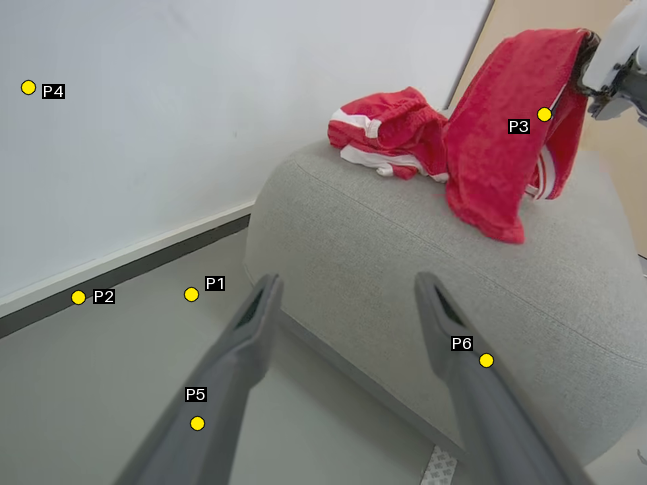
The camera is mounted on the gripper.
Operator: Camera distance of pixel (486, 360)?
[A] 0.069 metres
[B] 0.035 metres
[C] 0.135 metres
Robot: [A]
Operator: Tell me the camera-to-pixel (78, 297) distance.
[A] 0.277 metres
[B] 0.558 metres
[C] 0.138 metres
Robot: [B]
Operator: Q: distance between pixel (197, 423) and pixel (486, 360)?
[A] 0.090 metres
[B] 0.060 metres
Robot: [B]
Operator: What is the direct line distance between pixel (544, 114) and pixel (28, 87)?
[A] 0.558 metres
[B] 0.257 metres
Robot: [A]
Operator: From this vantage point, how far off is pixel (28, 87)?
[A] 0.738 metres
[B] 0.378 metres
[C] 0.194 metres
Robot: [B]
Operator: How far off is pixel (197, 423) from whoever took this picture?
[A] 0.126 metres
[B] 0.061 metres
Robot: [B]
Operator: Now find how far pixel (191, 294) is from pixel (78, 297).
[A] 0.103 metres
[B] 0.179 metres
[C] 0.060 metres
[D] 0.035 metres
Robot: [B]
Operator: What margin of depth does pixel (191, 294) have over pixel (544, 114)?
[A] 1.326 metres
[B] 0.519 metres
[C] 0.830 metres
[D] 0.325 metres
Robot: [D]
